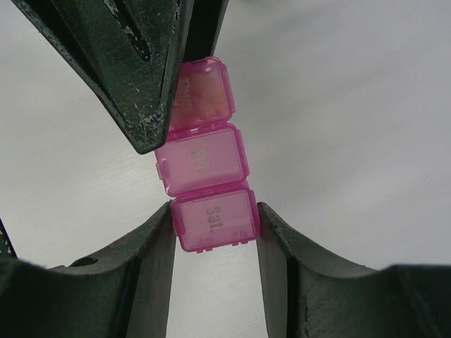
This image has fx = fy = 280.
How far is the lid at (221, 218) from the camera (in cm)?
13.0
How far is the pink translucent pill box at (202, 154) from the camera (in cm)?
12.7
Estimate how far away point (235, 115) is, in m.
0.311
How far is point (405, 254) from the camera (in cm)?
32.1
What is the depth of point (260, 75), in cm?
31.1
